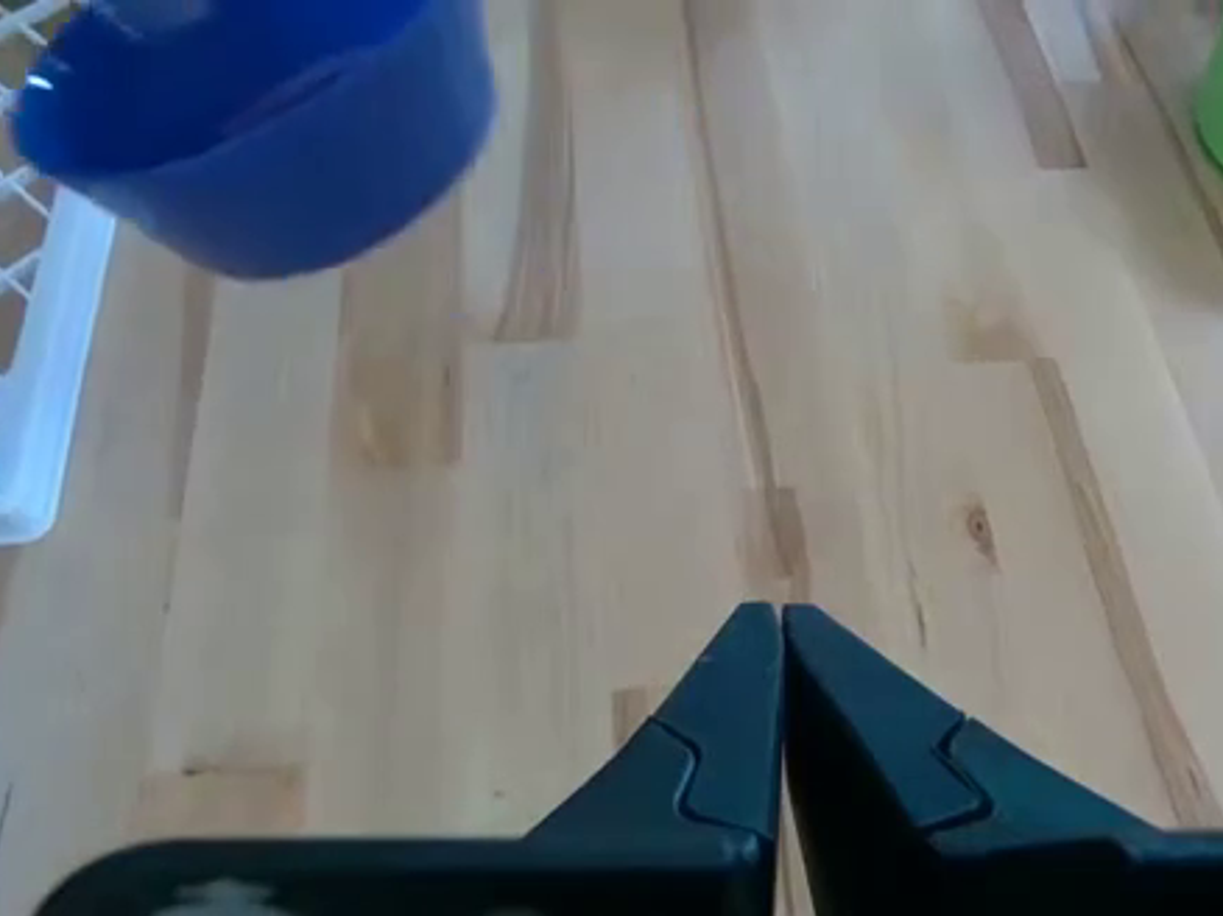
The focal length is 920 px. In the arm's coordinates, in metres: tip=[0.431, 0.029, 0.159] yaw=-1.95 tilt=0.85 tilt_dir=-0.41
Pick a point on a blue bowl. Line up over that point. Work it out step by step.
Blue bowl: at (316, 166)
Going straight down, the gripper lands at: (728, 844)
Error right in the image: about -0.091 m
Error up in the image: about 0.113 m
Image right, in the arm's axes = (cos(yaw), sin(yaw)) = (cos(-1.95), sin(-1.95)) = (-0.370, -0.929)
Image up, in the arm's axes = (-sin(yaw), cos(yaw)) = (0.929, -0.370)
Move = error right * image right + error up * image up = -0.091 * (-0.370, -0.929) + 0.113 * (0.929, -0.370) = (0.139, 0.043) m
Goal = tip + move = (0.431, 0.029) + (0.139, 0.043) = (0.570, 0.072) m
Length of the move = sqrt(0.139^2 + 0.043^2) = 0.145 m
Lined up already (within 0.02 m)? 0.145 >= 0.02, so no
